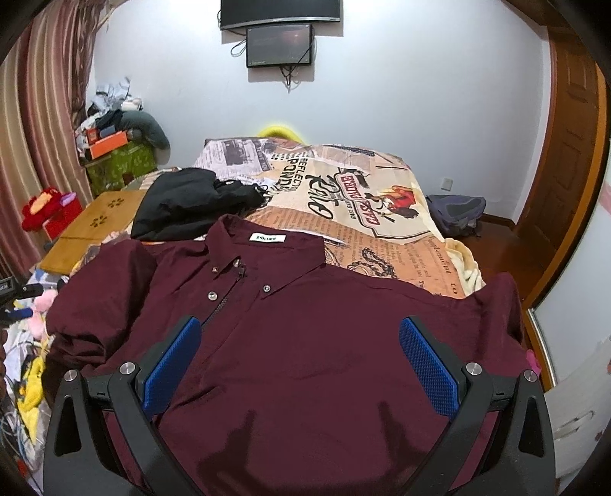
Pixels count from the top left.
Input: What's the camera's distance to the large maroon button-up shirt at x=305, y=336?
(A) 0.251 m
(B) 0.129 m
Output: A
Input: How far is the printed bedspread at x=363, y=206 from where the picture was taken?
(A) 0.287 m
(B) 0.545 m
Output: B
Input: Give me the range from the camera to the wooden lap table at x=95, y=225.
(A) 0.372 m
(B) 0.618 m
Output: B
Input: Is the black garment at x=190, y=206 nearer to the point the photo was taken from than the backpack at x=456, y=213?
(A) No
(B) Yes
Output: B
